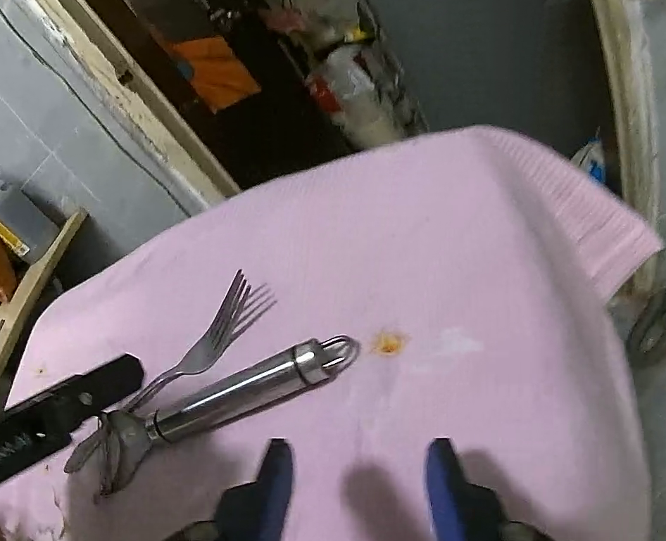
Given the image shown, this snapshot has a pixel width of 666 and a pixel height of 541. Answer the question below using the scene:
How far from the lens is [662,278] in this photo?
2.390 feet

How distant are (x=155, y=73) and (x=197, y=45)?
2.345 feet

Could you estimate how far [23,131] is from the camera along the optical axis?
1.904ft

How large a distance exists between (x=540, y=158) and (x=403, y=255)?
102 millimetres

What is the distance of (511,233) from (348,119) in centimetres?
137.0

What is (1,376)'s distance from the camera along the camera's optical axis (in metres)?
0.473

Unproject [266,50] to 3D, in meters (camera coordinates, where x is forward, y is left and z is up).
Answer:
(1.206, 0.207, 0.686)

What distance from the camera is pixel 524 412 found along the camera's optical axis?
117 mm

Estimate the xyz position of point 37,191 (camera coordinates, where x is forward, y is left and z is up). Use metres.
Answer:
(0.666, 0.549, 0.171)

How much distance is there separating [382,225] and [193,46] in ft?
4.242

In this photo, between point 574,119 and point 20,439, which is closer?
point 20,439

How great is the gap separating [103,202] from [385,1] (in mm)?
650

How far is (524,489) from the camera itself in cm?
10.1

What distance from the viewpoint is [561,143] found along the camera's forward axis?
927 millimetres

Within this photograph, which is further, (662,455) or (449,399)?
(662,455)

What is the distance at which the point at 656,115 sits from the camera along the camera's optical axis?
0.494m

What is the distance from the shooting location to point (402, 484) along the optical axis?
12.1 centimetres

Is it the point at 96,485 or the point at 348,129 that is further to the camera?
the point at 348,129

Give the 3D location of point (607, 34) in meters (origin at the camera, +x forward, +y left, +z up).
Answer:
(0.469, -0.384, 0.367)

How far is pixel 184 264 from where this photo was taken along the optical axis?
279 mm

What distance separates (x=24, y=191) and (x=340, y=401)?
2.646 feet

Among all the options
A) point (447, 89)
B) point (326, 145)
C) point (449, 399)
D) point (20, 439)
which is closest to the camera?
point (20, 439)

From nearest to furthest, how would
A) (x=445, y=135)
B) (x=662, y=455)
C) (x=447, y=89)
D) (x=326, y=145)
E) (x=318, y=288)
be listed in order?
(x=318, y=288) → (x=445, y=135) → (x=662, y=455) → (x=447, y=89) → (x=326, y=145)
